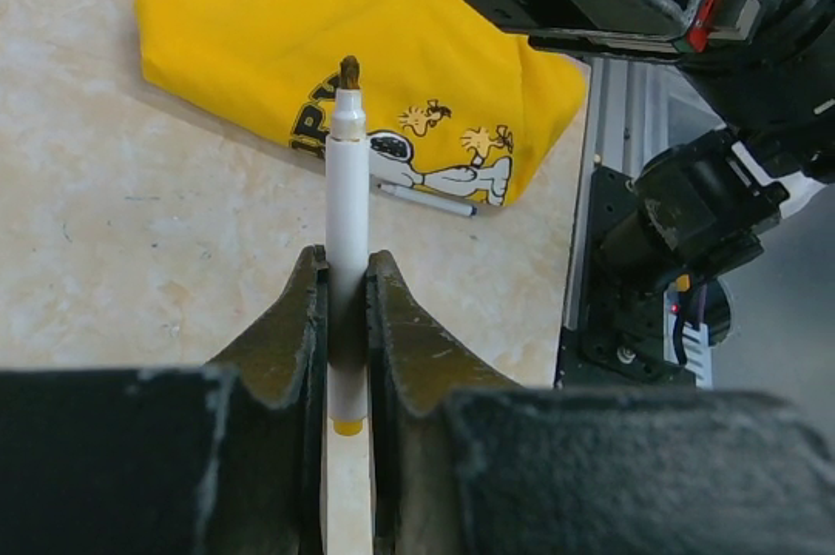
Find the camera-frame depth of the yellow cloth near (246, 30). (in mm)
approximately 486 mm
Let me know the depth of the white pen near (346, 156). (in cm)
approximately 11.8 cm
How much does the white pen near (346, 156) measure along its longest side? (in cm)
approximately 8.2 cm
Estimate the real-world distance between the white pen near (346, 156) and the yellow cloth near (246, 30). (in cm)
approximately 39.6 cm
